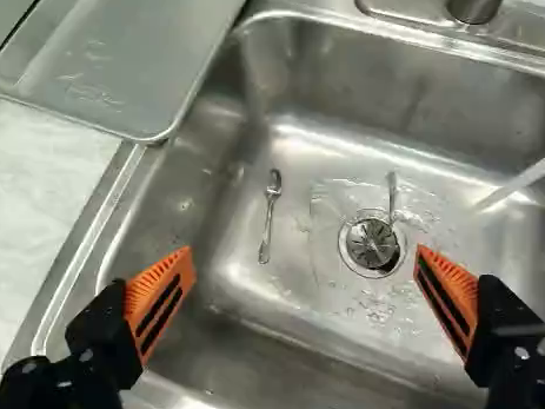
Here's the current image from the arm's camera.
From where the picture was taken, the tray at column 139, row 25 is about 0.33 m away.
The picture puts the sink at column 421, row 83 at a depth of 0.33 m.
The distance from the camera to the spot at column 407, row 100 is 0.37 m.
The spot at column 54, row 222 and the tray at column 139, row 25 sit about 0.24 m from each other.
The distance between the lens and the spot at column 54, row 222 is 0.29 m.
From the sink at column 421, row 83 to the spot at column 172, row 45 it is 0.31 m.
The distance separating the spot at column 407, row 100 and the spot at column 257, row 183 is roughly 0.27 m.
